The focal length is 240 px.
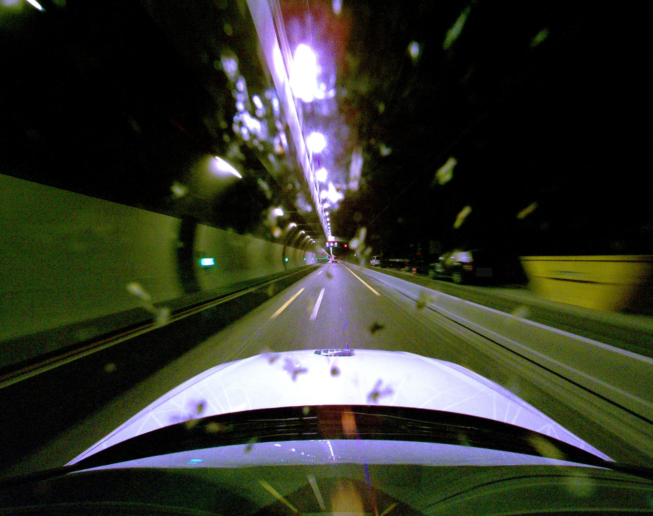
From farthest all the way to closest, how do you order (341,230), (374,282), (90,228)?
(341,230)
(374,282)
(90,228)

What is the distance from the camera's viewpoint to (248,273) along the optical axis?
17061 millimetres

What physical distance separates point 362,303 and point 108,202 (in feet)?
25.4

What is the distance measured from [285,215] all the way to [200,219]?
444 inches

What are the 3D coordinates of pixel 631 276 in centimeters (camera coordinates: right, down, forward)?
(746, 48, 606)

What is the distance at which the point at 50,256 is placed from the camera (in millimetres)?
5335

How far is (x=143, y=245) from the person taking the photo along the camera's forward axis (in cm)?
790

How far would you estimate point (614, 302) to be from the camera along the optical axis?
6459mm

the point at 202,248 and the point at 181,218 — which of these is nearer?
the point at 181,218

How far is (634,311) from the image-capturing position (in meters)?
6.48

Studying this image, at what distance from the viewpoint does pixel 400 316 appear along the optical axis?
20.6ft

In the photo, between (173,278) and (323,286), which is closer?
(173,278)

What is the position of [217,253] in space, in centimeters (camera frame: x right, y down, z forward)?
(-600, -18, 1290)

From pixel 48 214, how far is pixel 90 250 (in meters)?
1.22

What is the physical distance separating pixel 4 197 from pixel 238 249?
36.9 ft

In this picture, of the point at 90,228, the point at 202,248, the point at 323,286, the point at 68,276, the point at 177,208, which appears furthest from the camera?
the point at 323,286

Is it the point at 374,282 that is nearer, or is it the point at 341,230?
the point at 374,282

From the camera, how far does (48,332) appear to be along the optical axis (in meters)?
4.86

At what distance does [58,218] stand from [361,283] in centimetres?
1213

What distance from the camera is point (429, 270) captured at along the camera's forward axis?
56.3ft

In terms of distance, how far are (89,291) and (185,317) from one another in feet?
7.47

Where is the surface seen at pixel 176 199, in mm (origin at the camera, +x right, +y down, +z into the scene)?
(-5618, -2037, 8868)

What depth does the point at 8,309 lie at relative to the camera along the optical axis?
179 inches
